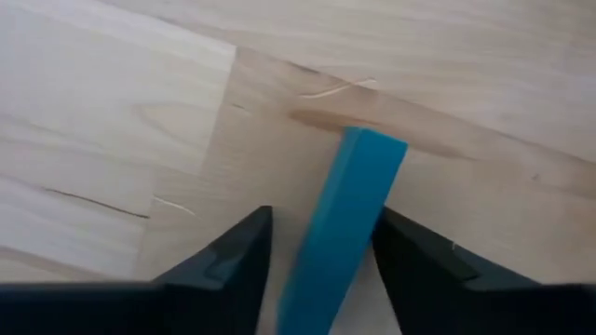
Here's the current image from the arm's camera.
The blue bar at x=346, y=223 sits 0.9 inches from the gripper's fingertips.
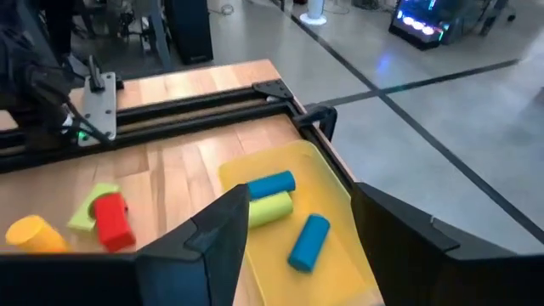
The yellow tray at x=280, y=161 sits 10.3 inches from the gripper's fingertips.
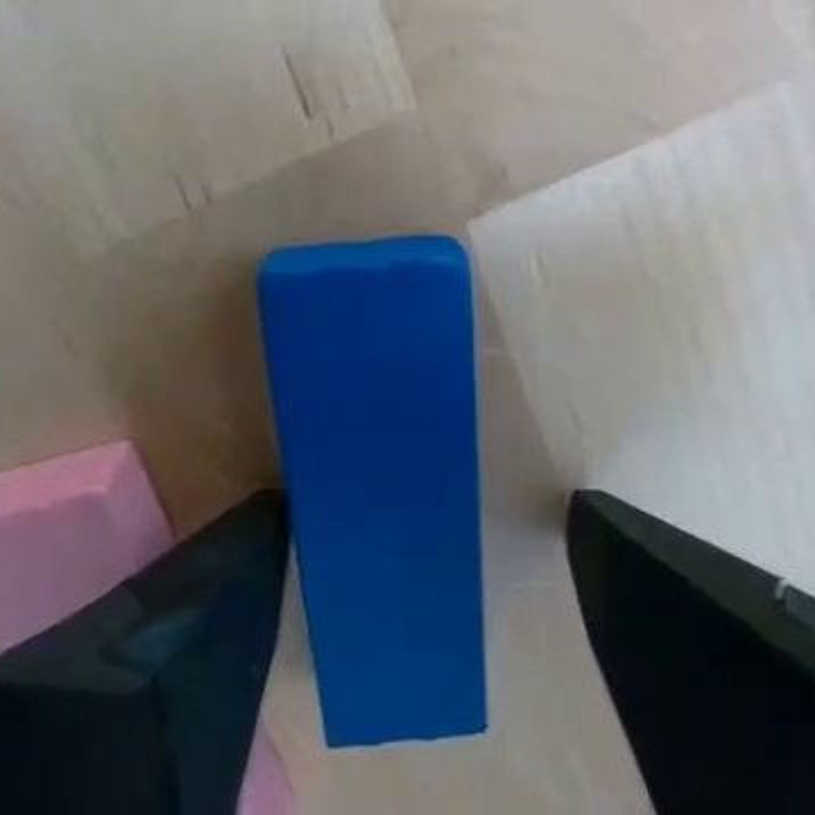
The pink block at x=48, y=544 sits 2.1 inches from the gripper's fingertips.
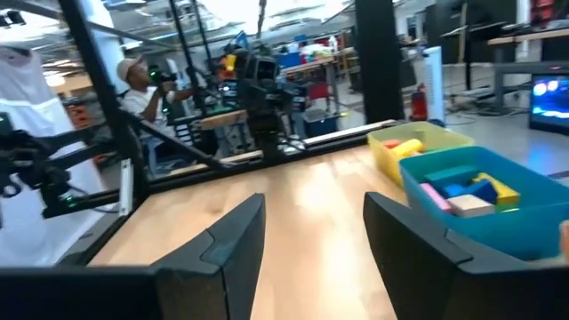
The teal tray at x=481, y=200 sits 12.0 inches from the gripper's fingertips.
